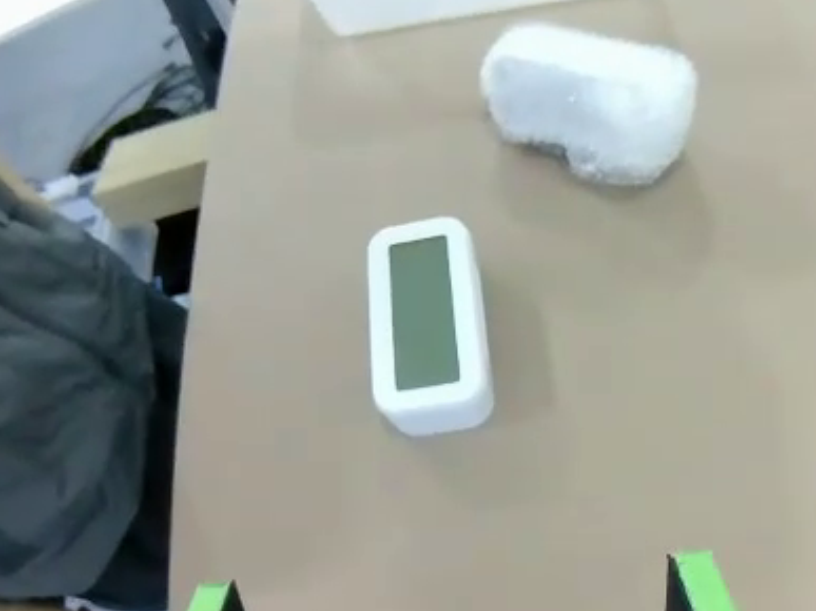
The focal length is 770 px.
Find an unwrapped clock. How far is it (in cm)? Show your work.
Pixel: (431, 323)
Opposite edges: (415, 224), (436, 432)
Size in pixels = √((436 - 415)² + (432 - 224)²) = 209 px
Actual size ≈ 14.1 cm
Depth = focal length × actual size / size in pixels = 770 × 14.1 / 209 = 51.9 cm
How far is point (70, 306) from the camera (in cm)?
56.0
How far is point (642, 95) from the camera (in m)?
0.48
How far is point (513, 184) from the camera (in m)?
0.57
